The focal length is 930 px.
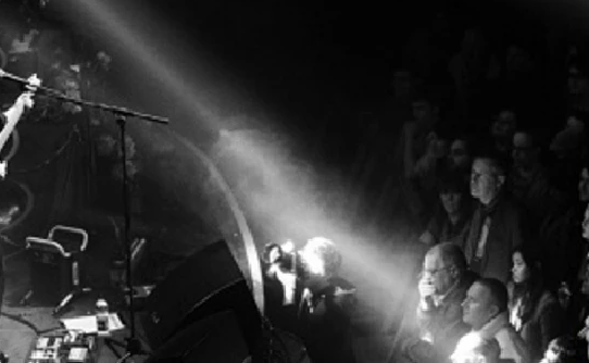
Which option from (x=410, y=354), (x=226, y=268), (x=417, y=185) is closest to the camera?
(x=410, y=354)

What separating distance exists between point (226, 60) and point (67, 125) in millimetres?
2510

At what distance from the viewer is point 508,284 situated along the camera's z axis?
6671 millimetres

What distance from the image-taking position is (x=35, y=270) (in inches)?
324

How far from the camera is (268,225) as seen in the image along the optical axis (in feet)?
31.2

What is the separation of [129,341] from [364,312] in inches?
78.0

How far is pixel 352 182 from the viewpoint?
379 inches

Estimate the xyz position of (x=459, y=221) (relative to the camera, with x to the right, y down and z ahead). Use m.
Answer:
(1.33, 0.32, 7.53)

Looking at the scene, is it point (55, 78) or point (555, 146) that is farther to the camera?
point (55, 78)

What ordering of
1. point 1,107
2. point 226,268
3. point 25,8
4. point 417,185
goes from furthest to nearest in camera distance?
point 25,8
point 1,107
point 417,185
point 226,268

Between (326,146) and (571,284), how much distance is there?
4308 millimetres

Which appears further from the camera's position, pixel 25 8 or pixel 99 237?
pixel 25 8

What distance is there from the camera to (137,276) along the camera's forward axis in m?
8.47

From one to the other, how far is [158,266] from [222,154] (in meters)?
2.32

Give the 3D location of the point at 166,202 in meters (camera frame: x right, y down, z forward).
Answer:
(-1.39, 0.23, 10.16)

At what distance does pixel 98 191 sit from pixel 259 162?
1.79 meters

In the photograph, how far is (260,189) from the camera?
10007mm

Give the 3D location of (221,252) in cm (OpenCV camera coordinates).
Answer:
(-57, 55, 726)

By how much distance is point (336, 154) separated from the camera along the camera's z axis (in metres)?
10.3

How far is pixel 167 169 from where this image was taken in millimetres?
10483

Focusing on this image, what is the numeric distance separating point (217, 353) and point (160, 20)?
690 cm

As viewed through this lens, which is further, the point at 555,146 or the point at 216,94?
the point at 216,94

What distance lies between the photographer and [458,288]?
6.23 m
